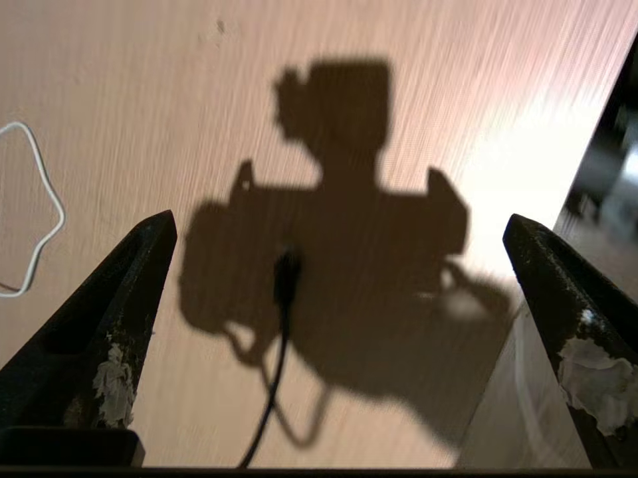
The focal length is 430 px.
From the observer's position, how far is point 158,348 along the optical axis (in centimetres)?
33.5

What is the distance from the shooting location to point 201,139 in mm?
291

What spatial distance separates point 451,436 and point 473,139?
183 mm

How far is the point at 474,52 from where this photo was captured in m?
0.23

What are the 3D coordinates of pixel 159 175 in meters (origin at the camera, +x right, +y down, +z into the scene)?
(-0.115, -0.046, 0.306)

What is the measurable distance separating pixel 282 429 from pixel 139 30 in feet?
0.98

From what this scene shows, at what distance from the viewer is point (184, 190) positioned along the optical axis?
11.90 inches

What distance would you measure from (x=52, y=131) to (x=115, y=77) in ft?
0.24

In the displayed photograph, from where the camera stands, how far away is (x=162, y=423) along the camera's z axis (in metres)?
0.35

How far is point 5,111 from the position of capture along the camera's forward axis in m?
0.33

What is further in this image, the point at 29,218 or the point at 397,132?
the point at 29,218

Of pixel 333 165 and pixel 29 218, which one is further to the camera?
pixel 29 218

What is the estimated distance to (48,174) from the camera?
33.5cm

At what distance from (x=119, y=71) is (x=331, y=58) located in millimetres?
155

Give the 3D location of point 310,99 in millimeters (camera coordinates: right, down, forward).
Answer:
(-6, -85, 264)

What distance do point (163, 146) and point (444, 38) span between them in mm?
195

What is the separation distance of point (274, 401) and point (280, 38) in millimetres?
248

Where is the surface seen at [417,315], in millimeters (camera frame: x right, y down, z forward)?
(60, 47, 267)

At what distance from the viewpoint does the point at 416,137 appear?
0.817 feet

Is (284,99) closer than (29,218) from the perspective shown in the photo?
Yes

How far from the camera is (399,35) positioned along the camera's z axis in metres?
0.24
